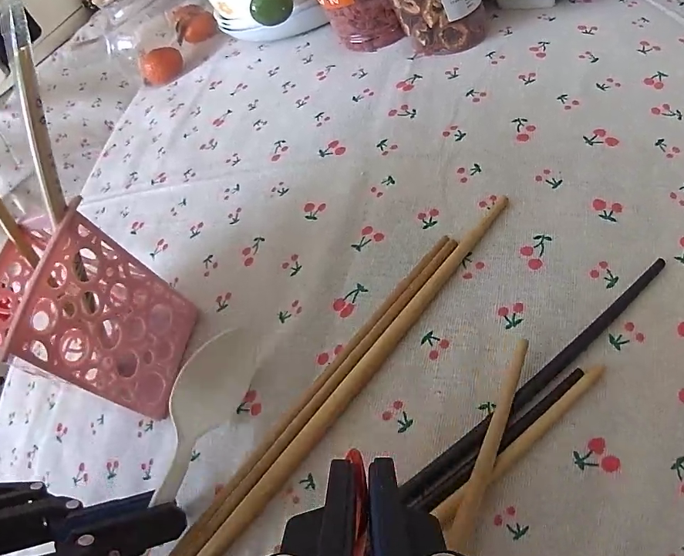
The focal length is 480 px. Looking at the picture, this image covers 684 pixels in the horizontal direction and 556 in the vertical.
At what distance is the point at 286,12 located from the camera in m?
0.301

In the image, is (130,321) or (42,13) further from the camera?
(42,13)

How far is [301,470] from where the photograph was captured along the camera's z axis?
18.3cm

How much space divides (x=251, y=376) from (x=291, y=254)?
6.8 cm

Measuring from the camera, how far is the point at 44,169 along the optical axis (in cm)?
16.2

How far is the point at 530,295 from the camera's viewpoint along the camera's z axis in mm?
182

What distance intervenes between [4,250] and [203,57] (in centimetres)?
31.0

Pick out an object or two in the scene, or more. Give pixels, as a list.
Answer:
- red spoon (360, 503)

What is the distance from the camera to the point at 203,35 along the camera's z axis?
45.6cm

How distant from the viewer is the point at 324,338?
212 millimetres

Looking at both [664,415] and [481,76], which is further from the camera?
[481,76]

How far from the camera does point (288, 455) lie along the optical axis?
0.601ft

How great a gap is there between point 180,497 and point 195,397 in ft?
0.175

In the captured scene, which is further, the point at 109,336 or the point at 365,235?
the point at 365,235

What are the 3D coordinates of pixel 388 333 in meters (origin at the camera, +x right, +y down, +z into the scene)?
(0.019, 0.023, 0.195)

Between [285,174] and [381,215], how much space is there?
78mm

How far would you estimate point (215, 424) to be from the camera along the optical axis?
19.9 centimetres

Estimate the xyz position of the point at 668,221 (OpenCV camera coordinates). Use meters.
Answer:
(0.140, -0.030, 0.171)
